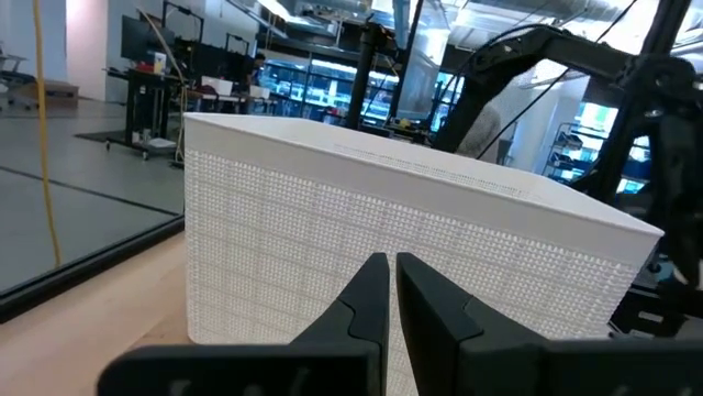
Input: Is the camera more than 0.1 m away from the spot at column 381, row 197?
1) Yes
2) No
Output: 1
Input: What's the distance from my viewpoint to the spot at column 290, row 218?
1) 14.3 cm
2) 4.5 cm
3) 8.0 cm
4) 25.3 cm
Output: 4
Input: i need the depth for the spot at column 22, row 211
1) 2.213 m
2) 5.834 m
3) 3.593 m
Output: 1
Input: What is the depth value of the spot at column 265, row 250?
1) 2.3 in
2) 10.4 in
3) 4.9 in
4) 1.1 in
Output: 2
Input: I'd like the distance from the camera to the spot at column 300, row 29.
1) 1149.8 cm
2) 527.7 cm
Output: 2
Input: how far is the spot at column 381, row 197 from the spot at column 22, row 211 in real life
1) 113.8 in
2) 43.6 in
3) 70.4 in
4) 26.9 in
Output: 1
